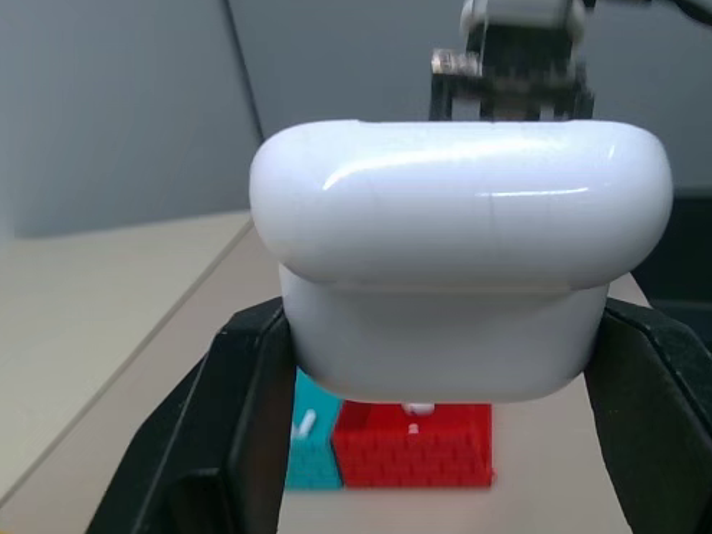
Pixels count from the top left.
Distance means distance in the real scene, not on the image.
> Can you estimate how far the spot at [504, 380] is from the spot at [450, 356]?
About 0.9 centimetres.
> How far off is the spot at [450, 356] from whoever took this picture?
That's 8.4 centimetres.
> Less than 10 centimetres between the lens and the spot at [504, 380]? Yes or no?
yes
